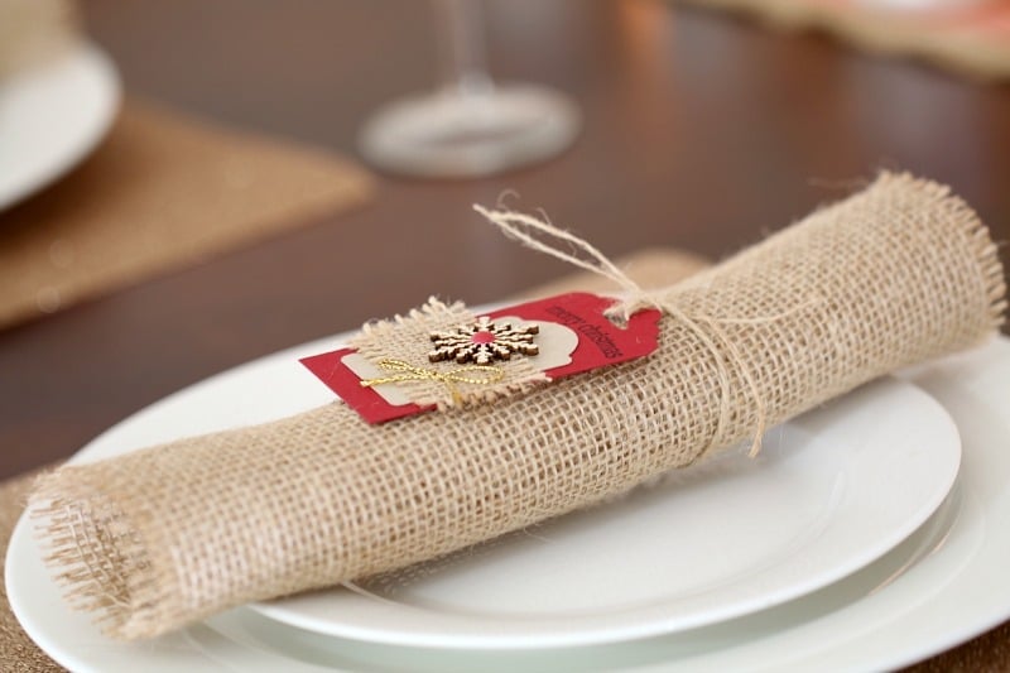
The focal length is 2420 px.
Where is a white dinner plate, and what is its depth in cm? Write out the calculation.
Location: (676, 542)
Endpoints: (261, 613), (958, 456)
Size in pixels = √((958 - 261)² + (613 - 456)²) = 714 px
Actual size ≈ 17.5 cm
Distance from the camera = focal length · actual size / size in pixels = 2420 · 17.5 / 714 = 59.3 cm
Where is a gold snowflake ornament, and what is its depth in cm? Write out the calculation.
Location: (482, 342)
Endpoints: (428, 354), (539, 330)
Size in pixels = √((539 - 428)² + (354 - 330)²) = 114 px
Actual size ≈ 2.8 cm
Distance from the camera = focal length · actual size / size in pixels = 2420 · 2.8 / 114 = 59.4 cm
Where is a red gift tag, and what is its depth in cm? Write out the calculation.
Location: (553, 325)
Endpoints: (328, 385), (657, 320)
Size in pixels = √((657 - 328)² + (385 - 320)²) = 335 px
Actual size ≈ 8.3 cm
Distance from the camera = focal length · actual size / size in pixels = 2420 · 8.3 / 335 = 60.0 cm
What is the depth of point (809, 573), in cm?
55.0
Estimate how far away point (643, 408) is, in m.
0.60
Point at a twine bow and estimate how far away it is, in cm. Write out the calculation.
Location: (638, 302)
Endpoints: (474, 206), (766, 410)
Size in pixels = √((766 - 474)² + (410 - 206)²) = 356 px
Actual size ≈ 9.2 cm
Distance from the camera = focal length · actual size / size in pixels = 2420 · 9.2 / 356 = 62.5 cm
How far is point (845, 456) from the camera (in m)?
0.62
